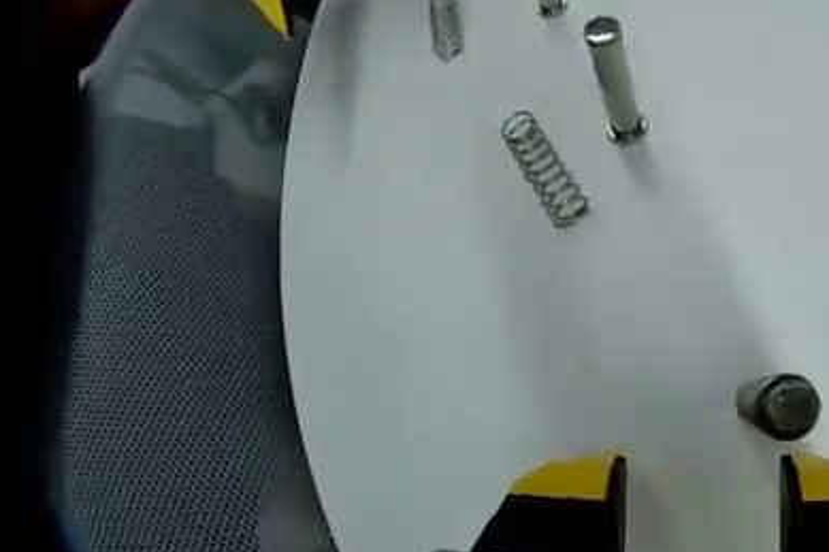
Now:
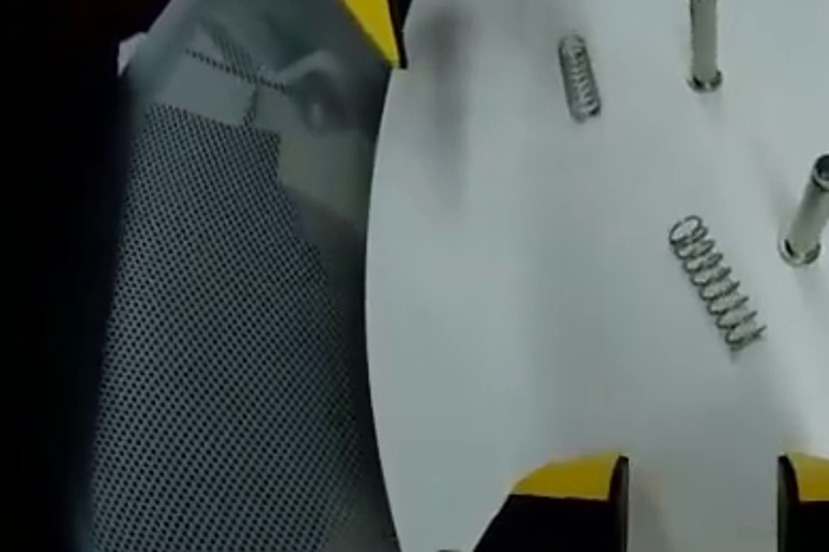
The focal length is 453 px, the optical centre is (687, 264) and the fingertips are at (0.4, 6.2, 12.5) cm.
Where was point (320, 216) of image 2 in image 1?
[253, 201]
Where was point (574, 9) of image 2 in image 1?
out of view
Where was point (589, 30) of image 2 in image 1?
out of view
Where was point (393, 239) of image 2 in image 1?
[308, 208]
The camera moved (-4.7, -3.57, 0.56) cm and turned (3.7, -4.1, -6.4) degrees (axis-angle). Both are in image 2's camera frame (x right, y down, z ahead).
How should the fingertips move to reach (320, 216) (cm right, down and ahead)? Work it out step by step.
Match in image 1: (253, 201)
Lens distortion: too large to triangulate
Depth ≈ 20.4 cm
Right of the camera ≈ -21.9 cm
Down from the camera ≈ -2.9 cm
From the fingertips = (right, down, depth) - fingertips = (-21.9, -2.9, 20.4) - (0.4, 6.2, 12.5) = (-22.3, -9.1, 7.9) cm
Would the fingertips close on that exact spot? no
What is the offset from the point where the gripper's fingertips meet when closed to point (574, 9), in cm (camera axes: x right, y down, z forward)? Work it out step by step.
Match in image 1: out of view, so can't triangulate
Depth ≈ 23.7 cm
Right of the camera ≈ -6.8 cm
Down from the camera ≈ -15.4 cm
From the fingertips = (right, down, depth) - fingertips = (-6.8, -15.4, 23.7) - (0.4, 6.2, 12.5) = (-7.2, -21.6, 11.2) cm
Would the fingertips close on that exact spot? no
